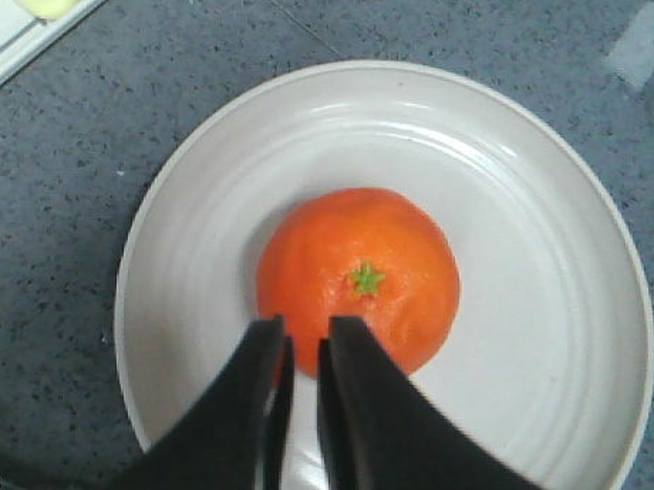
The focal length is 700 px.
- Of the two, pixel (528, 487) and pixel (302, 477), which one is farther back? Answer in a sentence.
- In terms of distance to the camera, between pixel (528, 487) and pixel (302, 477) the larger belongs to pixel (302, 477).
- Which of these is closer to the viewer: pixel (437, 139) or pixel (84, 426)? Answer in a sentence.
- Comparing pixel (437, 139) and pixel (84, 426), the smaller distance from the camera belongs to pixel (84, 426).
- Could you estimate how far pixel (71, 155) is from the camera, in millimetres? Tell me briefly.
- The distance between the lens and pixel (71, 155) is 269 mm.
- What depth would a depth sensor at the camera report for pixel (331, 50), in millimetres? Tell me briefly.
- The distance between the lens and pixel (331, 50) is 304 mm.
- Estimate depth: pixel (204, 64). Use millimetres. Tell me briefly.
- Pixel (204, 64) lies at roughly 289 mm from the camera.
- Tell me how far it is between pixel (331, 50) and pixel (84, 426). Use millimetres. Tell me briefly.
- The estimated distance from pixel (84, 426) to pixel (331, 50) is 182 mm.
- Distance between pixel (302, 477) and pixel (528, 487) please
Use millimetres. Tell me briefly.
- Going straight from pixel (302, 477) to pixel (528, 487) covers 200 mm.
